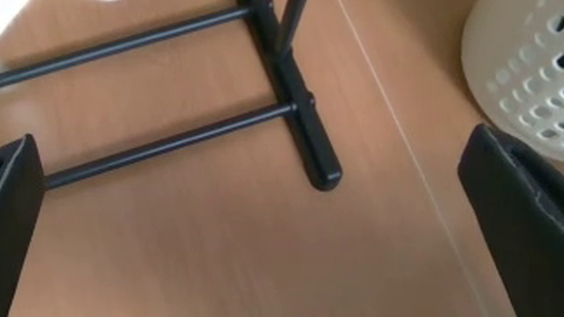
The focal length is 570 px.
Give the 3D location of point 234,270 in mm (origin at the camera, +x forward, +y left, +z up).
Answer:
(736, 63, -144)

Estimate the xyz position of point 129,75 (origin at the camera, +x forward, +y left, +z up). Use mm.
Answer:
(797, 217, 118)

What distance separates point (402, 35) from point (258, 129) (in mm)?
270

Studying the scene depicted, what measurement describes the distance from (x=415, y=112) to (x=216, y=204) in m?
0.316

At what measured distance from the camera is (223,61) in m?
0.827

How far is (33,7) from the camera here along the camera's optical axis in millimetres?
809

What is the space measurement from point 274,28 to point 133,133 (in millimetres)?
246

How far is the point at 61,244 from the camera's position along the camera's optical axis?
70.9cm

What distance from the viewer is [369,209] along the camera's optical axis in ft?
2.595

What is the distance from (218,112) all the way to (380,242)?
0.926 feet

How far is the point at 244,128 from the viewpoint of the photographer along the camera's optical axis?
800 millimetres

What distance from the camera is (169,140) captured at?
0.762 m

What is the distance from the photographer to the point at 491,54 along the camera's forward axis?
0.781 meters

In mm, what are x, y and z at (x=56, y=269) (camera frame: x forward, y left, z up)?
(698, 287, -140)

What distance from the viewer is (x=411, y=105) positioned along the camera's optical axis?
0.853 metres

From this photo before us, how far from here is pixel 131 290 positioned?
706mm

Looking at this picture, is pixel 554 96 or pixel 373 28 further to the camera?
pixel 373 28

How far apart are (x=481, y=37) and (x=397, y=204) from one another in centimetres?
24.9

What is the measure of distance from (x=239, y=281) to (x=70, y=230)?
229 millimetres

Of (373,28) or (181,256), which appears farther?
(373,28)

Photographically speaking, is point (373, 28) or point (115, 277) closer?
point (115, 277)
